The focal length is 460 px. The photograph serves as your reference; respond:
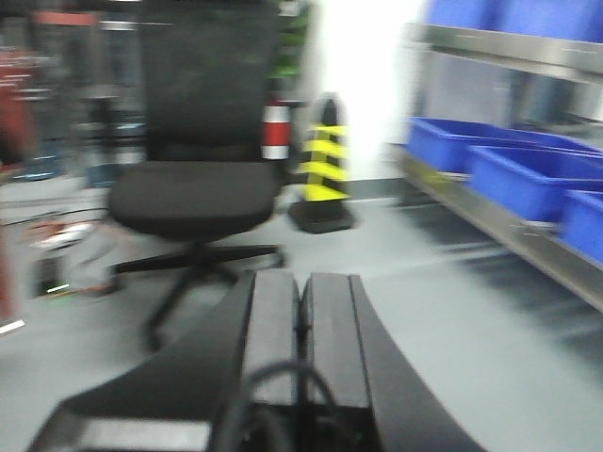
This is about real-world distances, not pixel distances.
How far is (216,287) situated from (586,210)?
121.2cm

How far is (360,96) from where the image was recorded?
2328 mm

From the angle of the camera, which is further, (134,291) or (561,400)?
(134,291)

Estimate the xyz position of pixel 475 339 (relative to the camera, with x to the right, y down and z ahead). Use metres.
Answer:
(0.597, 0.437, 1.508)

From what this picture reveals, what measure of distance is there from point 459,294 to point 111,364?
1216 millimetres

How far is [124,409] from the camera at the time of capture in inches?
2.44

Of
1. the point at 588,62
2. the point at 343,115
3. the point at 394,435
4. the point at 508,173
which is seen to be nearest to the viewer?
the point at 394,435

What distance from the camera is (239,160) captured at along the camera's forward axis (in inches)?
66.77

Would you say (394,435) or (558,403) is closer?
(394,435)

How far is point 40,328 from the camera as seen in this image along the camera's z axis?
1.47m

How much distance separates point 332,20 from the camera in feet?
7.49

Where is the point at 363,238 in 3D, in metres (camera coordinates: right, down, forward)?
(0.342, 0.164, 2.156)

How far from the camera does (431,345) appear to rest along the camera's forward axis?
1473 mm

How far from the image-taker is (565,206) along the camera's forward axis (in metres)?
1.50

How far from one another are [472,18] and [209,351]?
1.90 meters

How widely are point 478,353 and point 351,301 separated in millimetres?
1528

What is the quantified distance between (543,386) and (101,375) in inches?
48.65

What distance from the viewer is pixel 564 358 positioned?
144.7cm

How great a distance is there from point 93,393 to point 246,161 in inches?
64.50

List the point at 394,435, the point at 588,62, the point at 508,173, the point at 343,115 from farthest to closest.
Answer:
the point at 343,115
the point at 508,173
the point at 588,62
the point at 394,435

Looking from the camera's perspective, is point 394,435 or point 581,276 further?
point 581,276

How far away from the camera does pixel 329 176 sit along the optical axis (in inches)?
85.40

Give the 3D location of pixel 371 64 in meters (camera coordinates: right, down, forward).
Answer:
(0.402, -0.675, 2.283)
